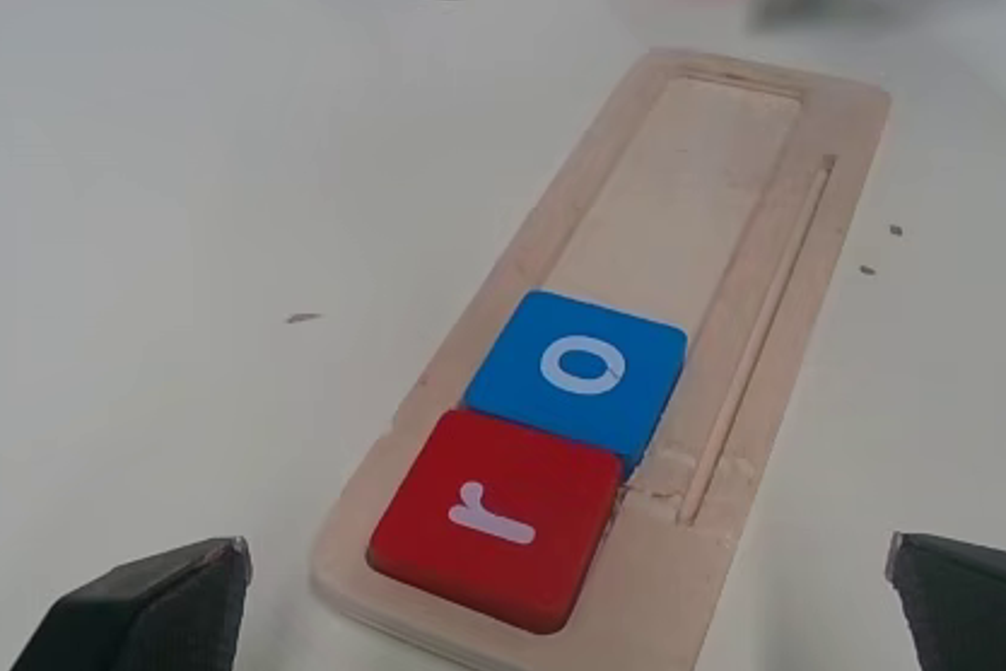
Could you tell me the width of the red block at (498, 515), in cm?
3.0 centimetres
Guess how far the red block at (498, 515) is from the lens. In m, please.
0.142 metres
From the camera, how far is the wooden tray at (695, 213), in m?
0.200 metres
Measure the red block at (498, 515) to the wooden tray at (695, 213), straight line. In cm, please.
9.5 centimetres
